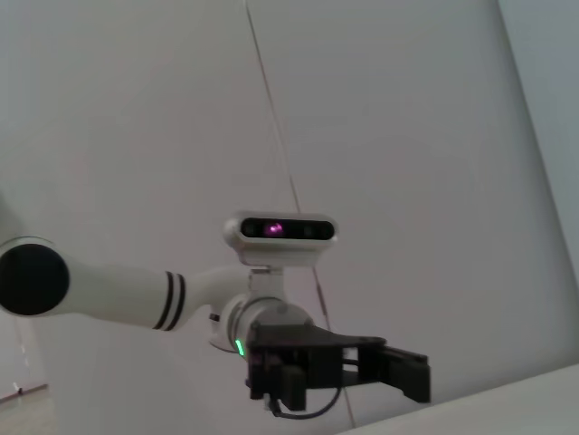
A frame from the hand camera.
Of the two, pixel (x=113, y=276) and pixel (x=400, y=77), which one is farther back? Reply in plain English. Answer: Seen from the camera, of pixel (x=113, y=276) and pixel (x=400, y=77) the further one is pixel (x=400, y=77).
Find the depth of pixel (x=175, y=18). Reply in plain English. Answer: The estimated depth of pixel (x=175, y=18) from the camera is 73.8 centimetres.
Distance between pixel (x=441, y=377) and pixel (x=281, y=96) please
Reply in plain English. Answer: As the crow flies, pixel (x=441, y=377) to pixel (x=281, y=96) is 47.3 centimetres.
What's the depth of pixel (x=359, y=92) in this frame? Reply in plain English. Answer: The camera's distance to pixel (x=359, y=92) comes out to 78.3 centimetres.
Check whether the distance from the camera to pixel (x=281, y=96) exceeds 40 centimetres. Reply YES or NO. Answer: YES
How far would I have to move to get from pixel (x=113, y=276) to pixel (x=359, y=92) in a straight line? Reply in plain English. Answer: A string stretched from pixel (x=113, y=276) to pixel (x=359, y=92) would measure 45.6 centimetres.
